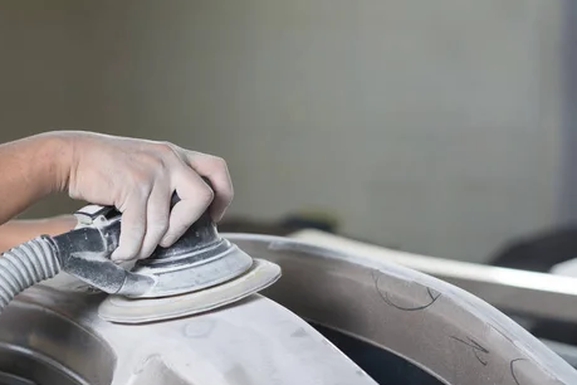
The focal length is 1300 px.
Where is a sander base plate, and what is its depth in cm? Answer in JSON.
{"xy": [190, 298], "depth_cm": 106.4}
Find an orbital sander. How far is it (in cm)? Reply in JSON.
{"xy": [161, 272], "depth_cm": 107.9}
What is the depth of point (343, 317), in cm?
122.0
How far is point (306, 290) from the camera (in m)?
1.249
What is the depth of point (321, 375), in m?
0.988
